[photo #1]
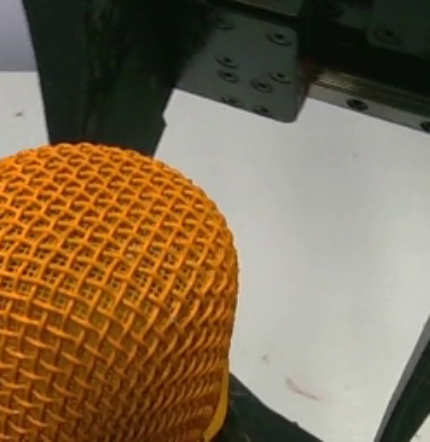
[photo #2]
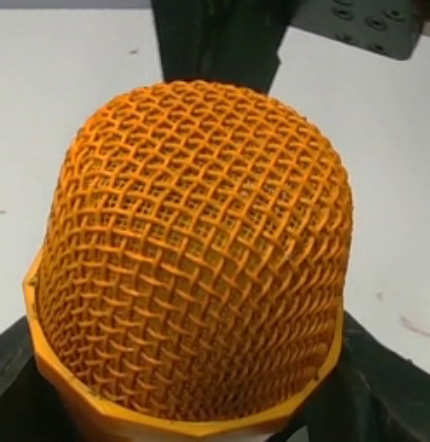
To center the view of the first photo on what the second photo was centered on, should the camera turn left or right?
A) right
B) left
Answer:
B
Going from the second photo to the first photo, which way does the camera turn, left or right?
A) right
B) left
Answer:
A
